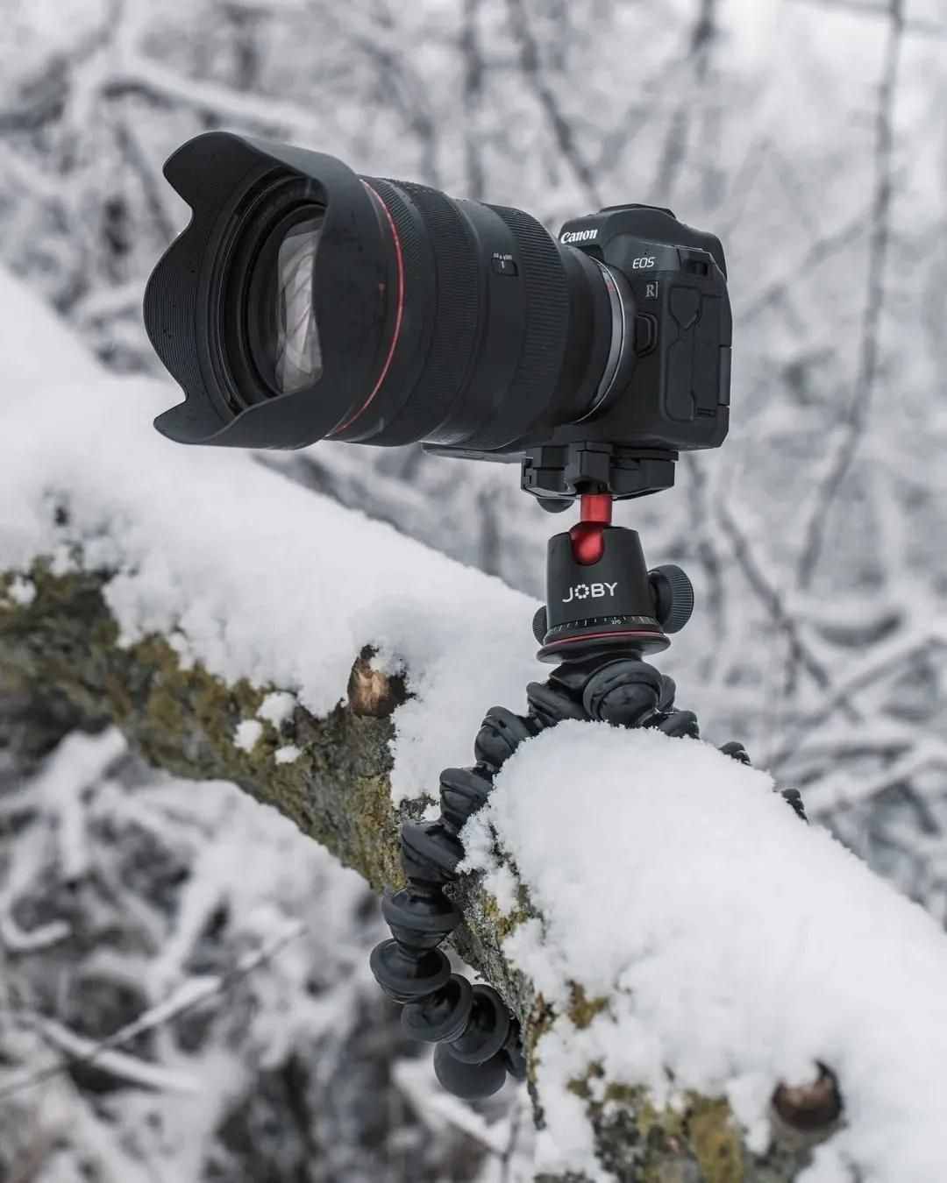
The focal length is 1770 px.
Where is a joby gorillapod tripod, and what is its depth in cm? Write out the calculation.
Location: (580, 688)
Edge pixels: (419, 1037), (637, 536)
Apparent size = sqrt((637 - 419)**2 + (1037 - 536)**2) = 546 px
True size ~ 21.4 cm
Depth = focal length * true size / apparent size = 1770 * 21.4 / 546 = 69.4 cm
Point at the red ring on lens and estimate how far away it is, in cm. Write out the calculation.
Location: (396, 317)
Edge pixels: (349, 426), (382, 201)
Apparent size = sqrt((382 - 349)**2 + (426 - 201)**2) = 227 px
True size ~ 8.4 cm
Depth = focal length * true size / apparent size = 1770 * 8.4 / 227 = 65.5 cm
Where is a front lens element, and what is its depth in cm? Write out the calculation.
Location: (287, 305)
Edge pixels: (281, 393), (296, 210)
Apparent size = sqrt((296 - 281)**2 + (393 - 210)**2) = 184 px
True size ~ 7.2 cm
Depth = focal length * true size / apparent size = 1770 * 7.2 / 184 = 69.3 cm
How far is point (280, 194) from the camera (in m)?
0.696
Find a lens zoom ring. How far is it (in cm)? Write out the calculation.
Location: (447, 297)
Edge pixels: (438, 420), (440, 193)
Apparent size = sqrt((440 - 438)**2 + (420 - 193)**2) = 227 px
True size ~ 8.9 cm
Depth = focal length * true size / apparent size = 1770 * 8.9 / 227 = 69.4 cm
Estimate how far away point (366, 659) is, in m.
0.734
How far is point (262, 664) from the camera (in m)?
0.795
